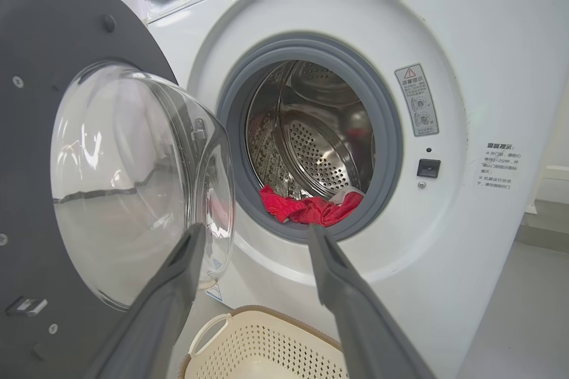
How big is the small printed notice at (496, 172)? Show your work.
Actual size: about 4.9 cm
Opposite edges: (492, 190), (505, 143)
Apparent size = sqrt((505 - 492)^2 + (190 - 143)^2) = 49 px
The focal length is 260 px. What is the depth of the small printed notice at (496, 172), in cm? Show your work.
Depth = focal length * actual size / apparent size = 260 * 4.9 / 49 = 26.0 cm
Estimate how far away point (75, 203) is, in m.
0.202
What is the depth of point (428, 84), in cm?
28.3
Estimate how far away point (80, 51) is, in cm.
22.2
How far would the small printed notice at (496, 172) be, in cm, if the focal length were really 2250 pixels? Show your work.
Depth = focal length * actual size / apparent size = 2250 * 4.9 / 49 = 225.0 cm
